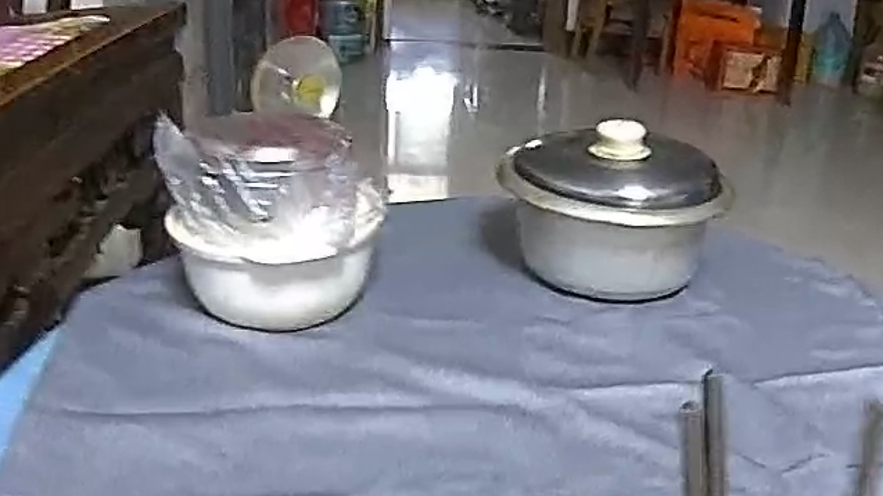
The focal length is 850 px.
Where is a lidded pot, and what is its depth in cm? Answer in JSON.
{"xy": [613, 218], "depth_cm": 70.0}
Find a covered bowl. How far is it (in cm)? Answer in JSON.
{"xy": [273, 247], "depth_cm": 62.9}
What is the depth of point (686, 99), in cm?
393.5
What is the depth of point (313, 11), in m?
4.10
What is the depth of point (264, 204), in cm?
62.3
